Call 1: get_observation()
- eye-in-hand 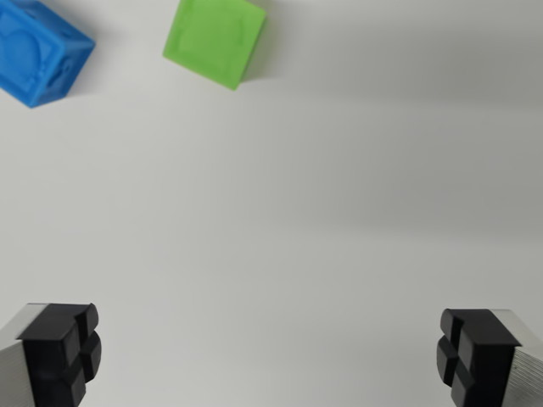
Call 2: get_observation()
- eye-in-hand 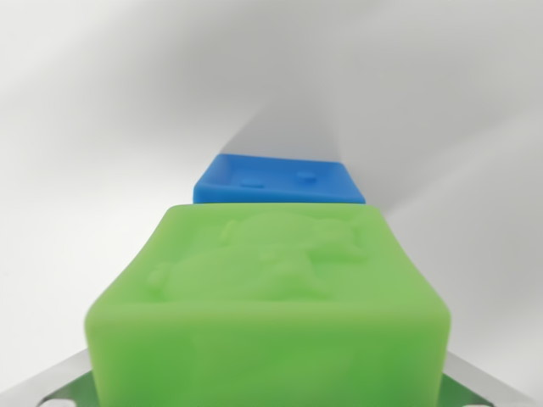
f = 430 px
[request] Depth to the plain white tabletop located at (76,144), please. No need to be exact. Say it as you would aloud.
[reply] eighteen centimetres
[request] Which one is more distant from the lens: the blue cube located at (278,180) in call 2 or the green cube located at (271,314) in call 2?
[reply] the blue cube
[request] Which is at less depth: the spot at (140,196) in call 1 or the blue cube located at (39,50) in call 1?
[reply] the blue cube located at (39,50) in call 1
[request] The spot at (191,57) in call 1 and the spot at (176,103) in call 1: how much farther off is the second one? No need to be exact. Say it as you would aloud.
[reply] six centimetres
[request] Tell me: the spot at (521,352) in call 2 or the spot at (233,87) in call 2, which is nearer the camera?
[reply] the spot at (233,87) in call 2
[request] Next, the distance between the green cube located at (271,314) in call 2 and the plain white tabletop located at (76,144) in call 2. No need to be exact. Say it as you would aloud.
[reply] fifteen centimetres
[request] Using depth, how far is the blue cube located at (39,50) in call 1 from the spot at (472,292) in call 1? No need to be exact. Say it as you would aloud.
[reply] forty-one centimetres
